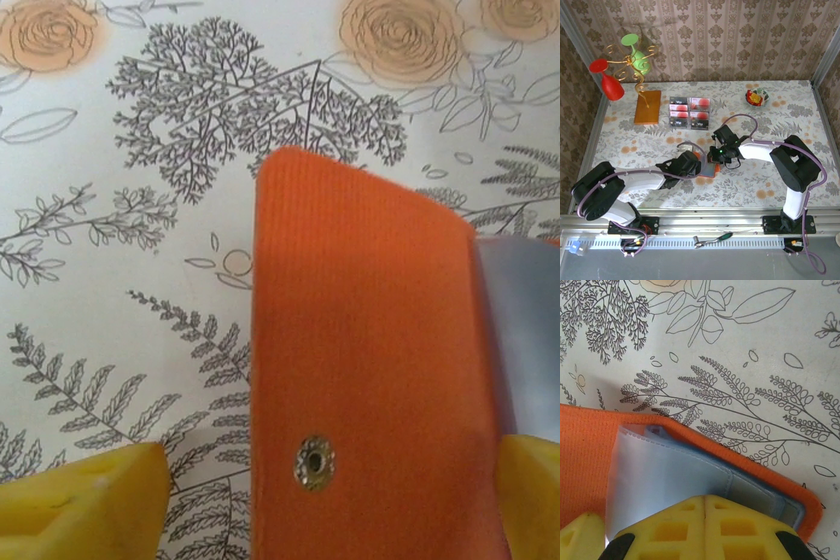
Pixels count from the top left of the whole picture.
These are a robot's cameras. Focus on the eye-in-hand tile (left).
[request] How far do the fingertips need to slide left or right to match up with the card holder located at x=367, y=362, in mm?
[reply] From here, 8 mm right.
[request] Estimate the camera's range to the card holder located at x=367, y=362. Use mm.
[reply] It's about 108 mm away.
